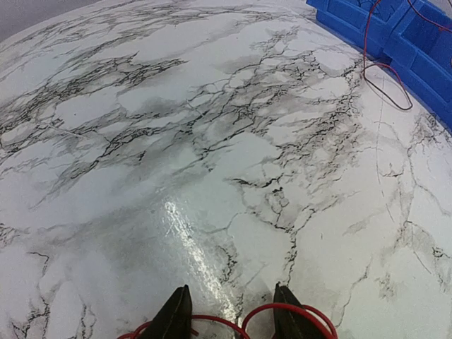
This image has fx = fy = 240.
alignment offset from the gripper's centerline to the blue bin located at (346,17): Right by 6.4 inches and up by 7.1 inches.
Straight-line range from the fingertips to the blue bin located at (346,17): 14.3 inches.
